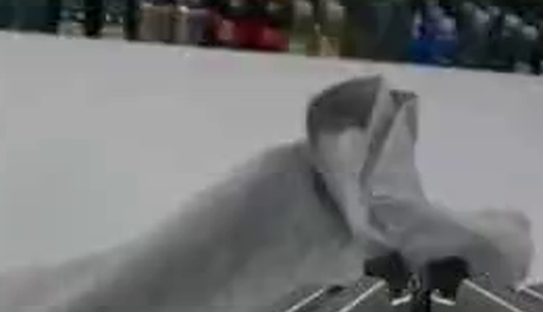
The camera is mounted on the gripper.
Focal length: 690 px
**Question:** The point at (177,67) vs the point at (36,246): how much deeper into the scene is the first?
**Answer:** around 19.3cm

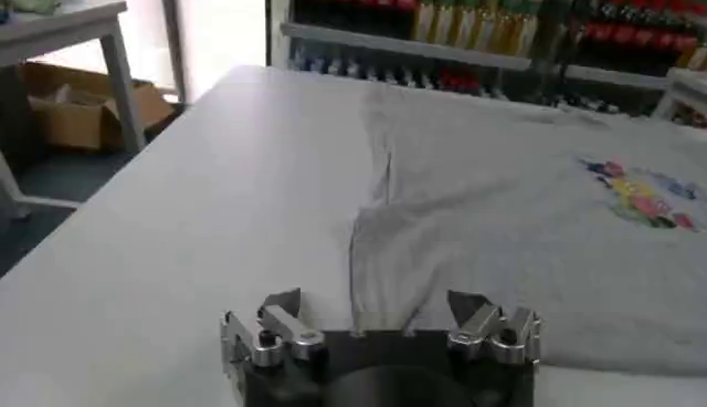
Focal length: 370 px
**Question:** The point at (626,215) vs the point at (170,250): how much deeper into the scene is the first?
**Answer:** around 11.8cm

